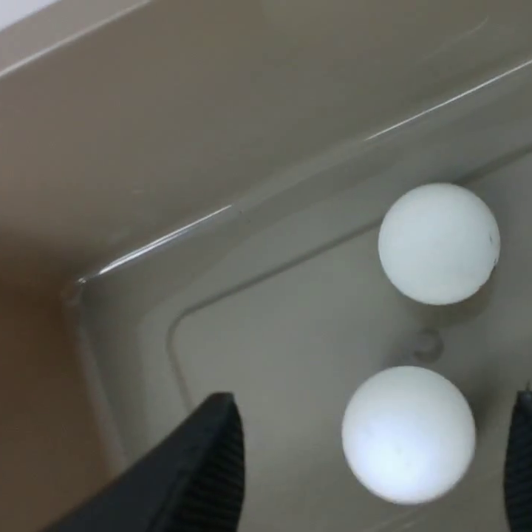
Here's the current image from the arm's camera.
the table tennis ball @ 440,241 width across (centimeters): 4
